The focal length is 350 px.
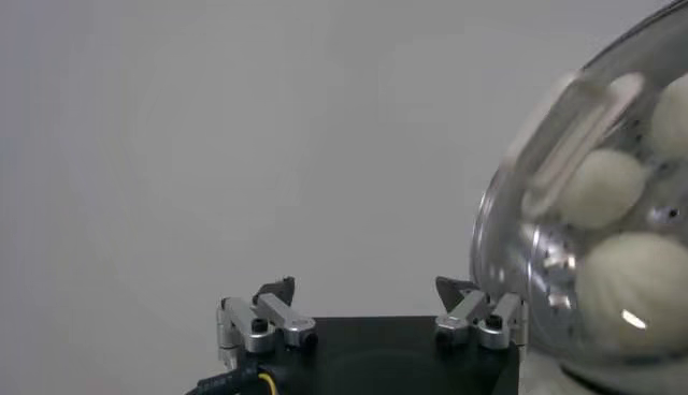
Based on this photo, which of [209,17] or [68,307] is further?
[68,307]

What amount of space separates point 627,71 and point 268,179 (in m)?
0.467

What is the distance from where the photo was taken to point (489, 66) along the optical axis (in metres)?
0.543

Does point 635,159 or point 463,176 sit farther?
point 463,176

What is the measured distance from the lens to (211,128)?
560mm

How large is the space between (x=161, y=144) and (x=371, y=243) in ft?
1.232

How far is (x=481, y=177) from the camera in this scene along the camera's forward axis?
57.0 centimetres

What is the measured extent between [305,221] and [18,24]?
0.538 metres

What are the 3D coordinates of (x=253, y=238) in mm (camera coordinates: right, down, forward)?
(-156, 63, 586)

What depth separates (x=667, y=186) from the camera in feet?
0.914

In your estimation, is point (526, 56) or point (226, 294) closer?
point (526, 56)

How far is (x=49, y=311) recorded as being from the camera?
2.001ft

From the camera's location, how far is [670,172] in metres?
0.276

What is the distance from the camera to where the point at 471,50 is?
0.540 m

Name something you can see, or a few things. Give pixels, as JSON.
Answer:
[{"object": "domed glass", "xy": [586, 205]}]

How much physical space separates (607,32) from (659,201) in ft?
1.291

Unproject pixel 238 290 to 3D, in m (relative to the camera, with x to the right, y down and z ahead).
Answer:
(-0.186, 0.153, 0.601)

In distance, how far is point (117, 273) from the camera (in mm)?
598
